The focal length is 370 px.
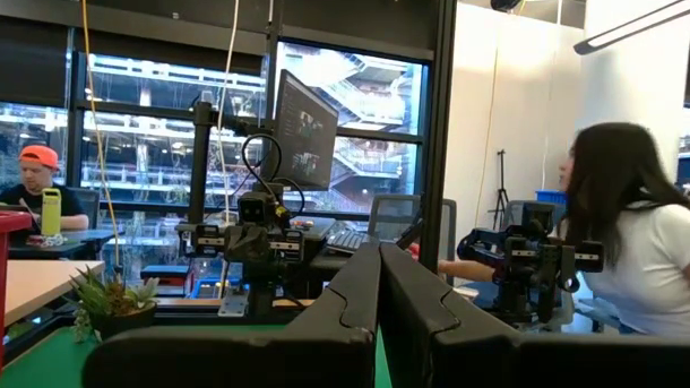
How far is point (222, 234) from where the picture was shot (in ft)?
2.078

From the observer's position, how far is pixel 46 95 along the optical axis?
8.960 feet

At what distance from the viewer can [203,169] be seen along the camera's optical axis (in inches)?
45.26

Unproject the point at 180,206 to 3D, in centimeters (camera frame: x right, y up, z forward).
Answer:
(-141.6, -10.7, 312.5)

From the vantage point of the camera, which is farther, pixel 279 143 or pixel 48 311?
pixel 279 143

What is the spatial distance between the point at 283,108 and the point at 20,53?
9.222 feet

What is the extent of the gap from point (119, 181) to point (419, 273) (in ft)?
11.475

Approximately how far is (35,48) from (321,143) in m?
2.679

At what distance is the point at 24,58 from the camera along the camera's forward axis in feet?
8.808

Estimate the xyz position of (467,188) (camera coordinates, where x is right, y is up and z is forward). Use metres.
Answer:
(1.116, 0.051, 3.343)

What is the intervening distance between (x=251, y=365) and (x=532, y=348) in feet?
0.092

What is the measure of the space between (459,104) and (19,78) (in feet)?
11.483

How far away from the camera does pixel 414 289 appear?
77mm

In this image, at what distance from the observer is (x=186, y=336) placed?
0.036m

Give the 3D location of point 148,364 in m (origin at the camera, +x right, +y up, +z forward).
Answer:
(-0.019, -0.017, 0.035)

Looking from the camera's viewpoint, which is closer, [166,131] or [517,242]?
[517,242]

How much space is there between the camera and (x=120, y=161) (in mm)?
3020

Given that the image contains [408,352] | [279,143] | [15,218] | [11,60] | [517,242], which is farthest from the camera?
[11,60]

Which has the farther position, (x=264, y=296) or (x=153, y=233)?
(x=153, y=233)

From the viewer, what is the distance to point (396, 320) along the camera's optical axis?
8.6 cm

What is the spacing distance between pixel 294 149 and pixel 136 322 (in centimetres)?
75.1

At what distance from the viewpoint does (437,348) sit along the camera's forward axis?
0.199 feet

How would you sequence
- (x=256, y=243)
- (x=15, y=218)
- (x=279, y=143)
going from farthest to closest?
(x=279, y=143), (x=256, y=243), (x=15, y=218)
